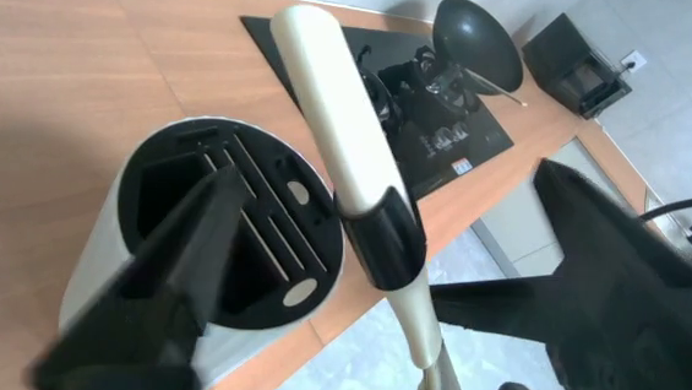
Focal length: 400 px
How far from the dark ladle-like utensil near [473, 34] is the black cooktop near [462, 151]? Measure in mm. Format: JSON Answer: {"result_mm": 365}
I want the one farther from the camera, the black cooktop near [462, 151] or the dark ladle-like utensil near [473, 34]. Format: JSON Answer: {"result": "dark ladle-like utensil"}
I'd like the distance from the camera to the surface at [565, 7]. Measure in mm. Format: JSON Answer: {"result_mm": 1632}
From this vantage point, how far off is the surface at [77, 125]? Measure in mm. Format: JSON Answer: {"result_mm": 407}
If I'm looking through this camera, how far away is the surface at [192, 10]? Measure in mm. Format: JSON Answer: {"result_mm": 603}
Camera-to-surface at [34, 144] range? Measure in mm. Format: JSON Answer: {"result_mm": 374}
